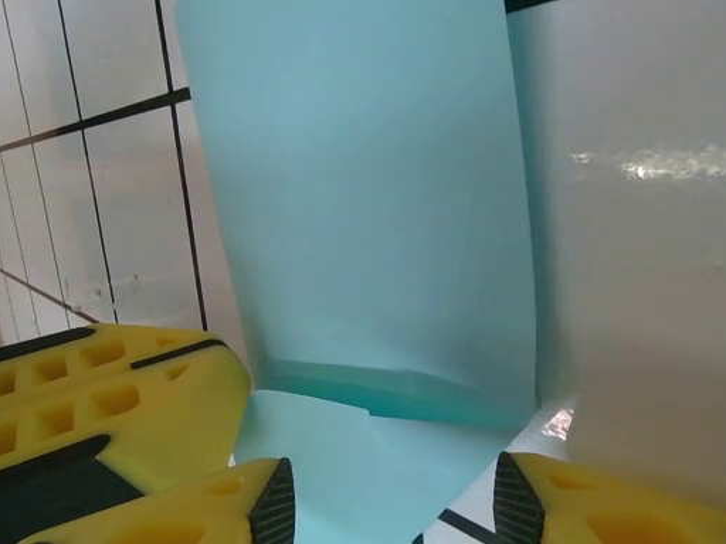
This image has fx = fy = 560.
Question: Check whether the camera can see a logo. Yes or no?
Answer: no

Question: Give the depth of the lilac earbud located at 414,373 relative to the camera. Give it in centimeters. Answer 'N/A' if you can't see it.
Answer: N/A

Question: distance camera the sheet located at 369,173
Give it in centimeters. Answer 'N/A' if you can't see it.
Answer: 11.8 centimetres

